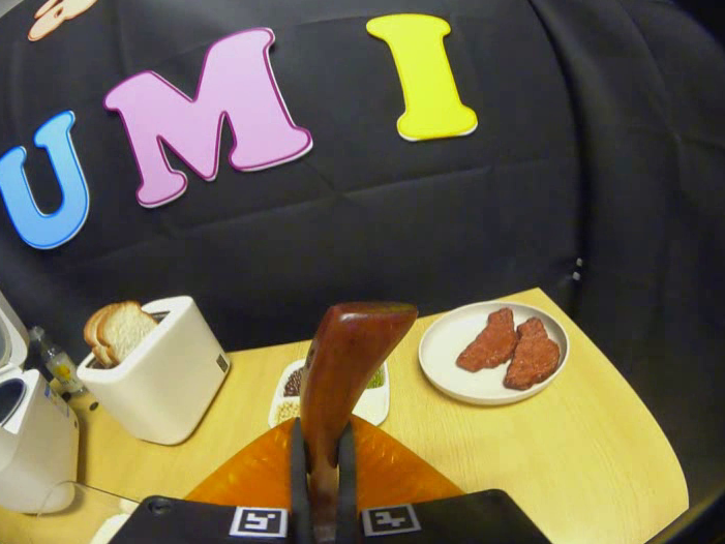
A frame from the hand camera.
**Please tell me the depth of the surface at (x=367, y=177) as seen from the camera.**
56.6 centimeters

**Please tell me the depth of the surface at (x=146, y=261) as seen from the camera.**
58.2 centimeters

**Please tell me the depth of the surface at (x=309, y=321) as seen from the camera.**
67.6 centimeters

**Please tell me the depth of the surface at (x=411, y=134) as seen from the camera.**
54.0 centimeters

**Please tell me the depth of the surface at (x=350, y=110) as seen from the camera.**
51.3 centimeters

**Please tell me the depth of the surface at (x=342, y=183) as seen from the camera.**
56.6 centimeters

